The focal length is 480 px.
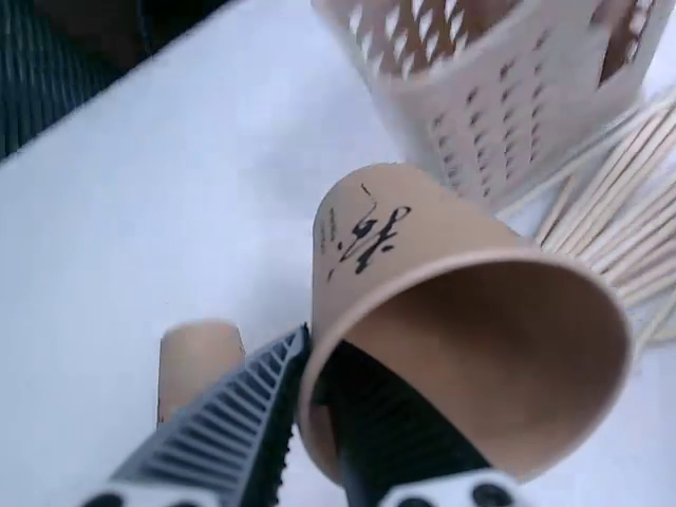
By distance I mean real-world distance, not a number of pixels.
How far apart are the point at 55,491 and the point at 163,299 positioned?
172 mm

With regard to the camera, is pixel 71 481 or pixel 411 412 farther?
pixel 71 481

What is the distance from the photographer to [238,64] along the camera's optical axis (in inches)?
16.77

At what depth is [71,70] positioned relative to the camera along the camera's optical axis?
0.995 meters

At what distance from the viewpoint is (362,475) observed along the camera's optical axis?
0.088 meters

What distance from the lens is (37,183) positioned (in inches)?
19.27

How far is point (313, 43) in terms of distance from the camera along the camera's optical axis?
1.309 feet

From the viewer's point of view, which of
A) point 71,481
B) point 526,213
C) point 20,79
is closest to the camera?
point 526,213

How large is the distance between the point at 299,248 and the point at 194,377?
11.9 cm

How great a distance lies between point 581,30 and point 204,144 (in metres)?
0.313

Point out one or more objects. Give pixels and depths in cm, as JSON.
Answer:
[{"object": "tilted cup", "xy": [453, 307], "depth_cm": 18.4}]

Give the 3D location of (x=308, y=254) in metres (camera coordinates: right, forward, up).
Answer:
(-0.022, 0.348, 0.000)

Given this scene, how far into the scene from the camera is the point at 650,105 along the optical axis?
0.933ft

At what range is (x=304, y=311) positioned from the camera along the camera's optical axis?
0.336 meters

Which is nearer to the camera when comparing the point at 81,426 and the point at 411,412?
the point at 411,412

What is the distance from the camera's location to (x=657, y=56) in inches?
11.52

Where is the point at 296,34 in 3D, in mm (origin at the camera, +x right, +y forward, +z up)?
(-36, 409, 188)

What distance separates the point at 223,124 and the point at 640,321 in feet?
1.115
